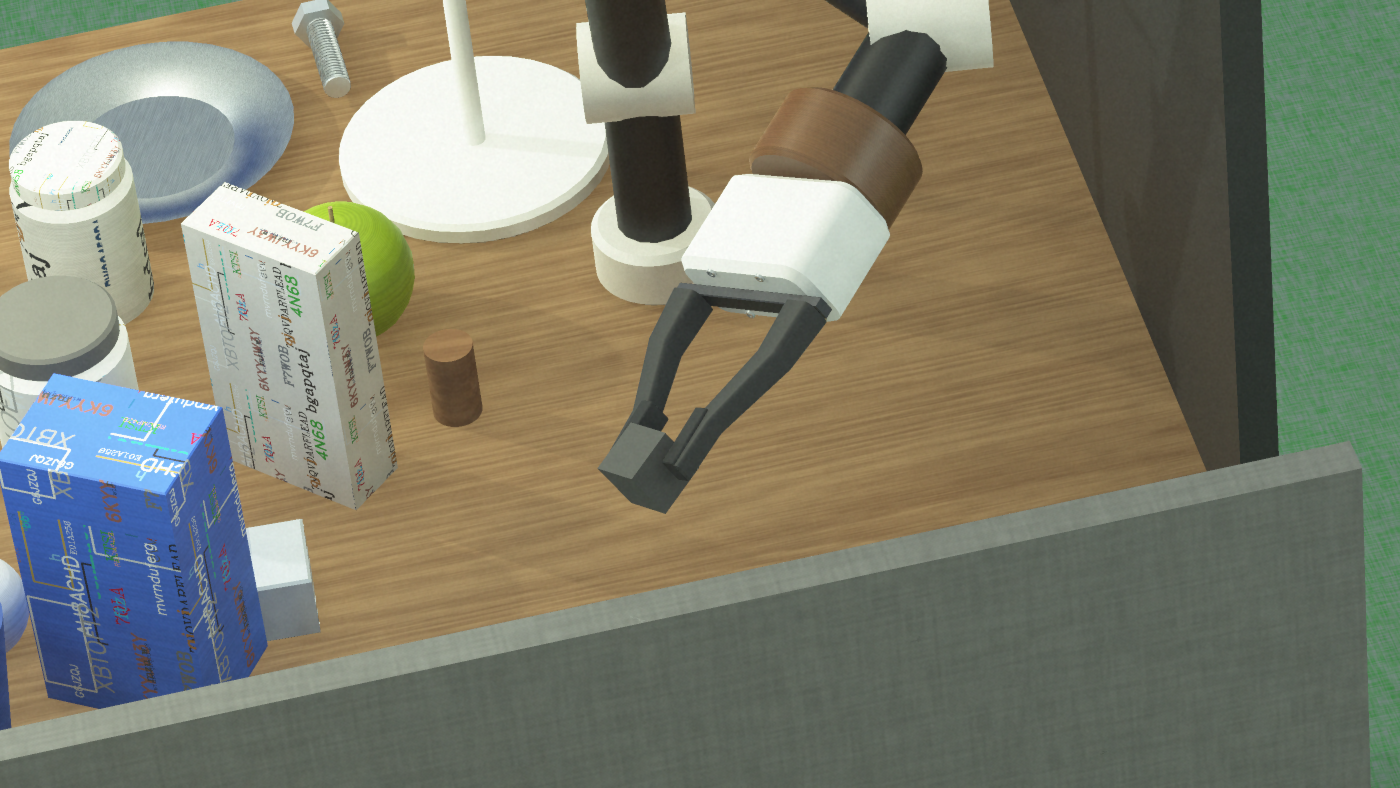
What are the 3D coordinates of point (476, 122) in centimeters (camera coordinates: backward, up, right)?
(-343.4, 14.9, -12.3)

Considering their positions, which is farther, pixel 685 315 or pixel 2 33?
pixel 2 33

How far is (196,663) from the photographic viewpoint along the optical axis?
310.2 cm

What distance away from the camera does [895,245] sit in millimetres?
3370

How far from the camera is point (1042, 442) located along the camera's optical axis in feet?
10.63

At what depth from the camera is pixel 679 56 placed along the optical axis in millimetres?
3255

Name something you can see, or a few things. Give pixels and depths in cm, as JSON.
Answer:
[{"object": "box", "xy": [130, 544], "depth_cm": 306.0}, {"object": "cylinder", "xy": [452, 377], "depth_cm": 326.9}]

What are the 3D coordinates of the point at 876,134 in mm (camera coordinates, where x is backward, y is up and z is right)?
(-2919, 121, 83)

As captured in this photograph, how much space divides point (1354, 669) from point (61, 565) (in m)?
0.64

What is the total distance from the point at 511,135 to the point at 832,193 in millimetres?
574

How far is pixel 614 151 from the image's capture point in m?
3.30

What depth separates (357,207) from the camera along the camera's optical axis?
3.33 metres

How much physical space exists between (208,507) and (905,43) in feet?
1.39

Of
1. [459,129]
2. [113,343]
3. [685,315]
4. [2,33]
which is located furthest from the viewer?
[2,33]

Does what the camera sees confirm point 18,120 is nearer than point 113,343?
No

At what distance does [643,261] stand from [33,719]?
423 millimetres

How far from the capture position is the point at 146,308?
11.112 feet

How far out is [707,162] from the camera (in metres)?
3.44
